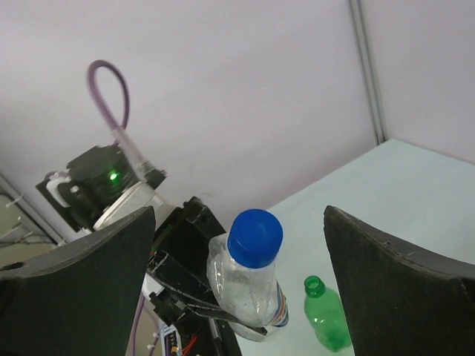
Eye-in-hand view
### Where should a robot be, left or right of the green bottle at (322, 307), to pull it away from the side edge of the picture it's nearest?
left

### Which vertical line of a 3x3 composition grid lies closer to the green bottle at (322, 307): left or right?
right

